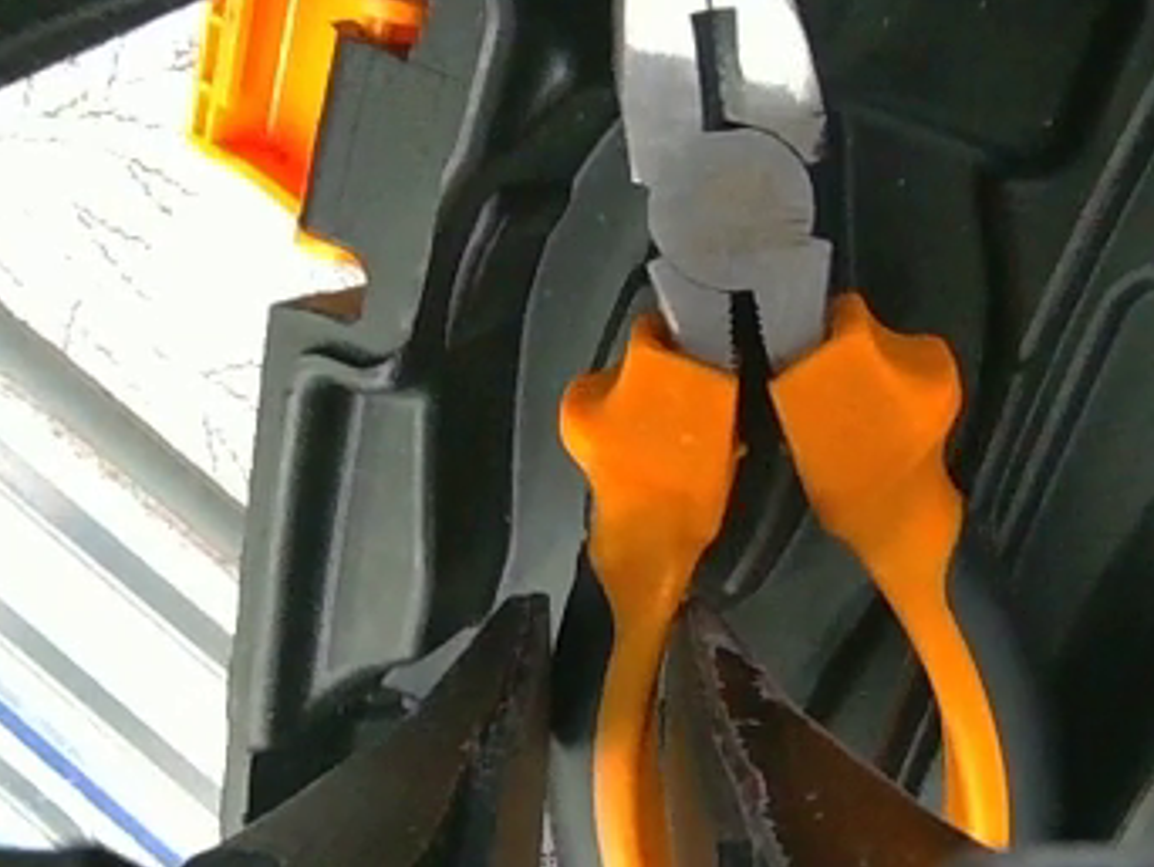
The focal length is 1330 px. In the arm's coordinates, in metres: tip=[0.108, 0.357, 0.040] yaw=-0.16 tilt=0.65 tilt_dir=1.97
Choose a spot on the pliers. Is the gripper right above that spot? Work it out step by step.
Pliers: pixel (720, 92)
Where the gripper would land: (609, 628)
Offset right in the image ≈ 0.015 m
Offset up in the image ≈ 0.059 m
Image right, in the arm's axes = (cos(yaw), sin(yaw)) = (cos(-0.16), sin(-0.16)) = (0.987, -0.159)
Image up, in the arm's axes = (-sin(yaw), cos(yaw)) = (0.159, 0.987)
Move = offset right · image right + offset up · image up = 0.015 · (0.987, -0.159) + 0.059 · (0.159, 0.987) = (0.024, 0.056) m
New position = tip + move = (0.108, 0.357) + (0.024, 0.056) = (0.132, 0.413) m
Length of the move = √(0.024² + 0.056²) = 0.061 m
Lined up (within 0.02 m)? 0.061 ≥ 0.02, so no
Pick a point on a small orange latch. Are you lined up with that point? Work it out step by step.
Small orange latch: pixel (278, 25)
Where the gripper would land: (609, 628)
Offset right in the image ≈ -0.058 m
Offset up in the image ≈ 0.065 m
Image right, in the arm's axes = (cos(yaw), sin(yaw)) = (cos(-0.16), sin(-0.16)) = (0.987, -0.159)
Image up, in the arm's axes = (-sin(yaw), cos(yaw)) = (0.159, 0.987)
Move = offset right · image right + offset up · image up = -0.058 · (0.987, -0.159) + 0.065 · (0.159, 0.987) = (-0.047, 0.073) m
New position = tip + move = (0.108, 0.357) + (-0.047, 0.073) = (0.061, 0.430) m
Length of the move = √((-0.047)² + 0.073²) = 0.087 m
Lined up (within 0.02 m)? 0.087 ≥ 0.02, so no
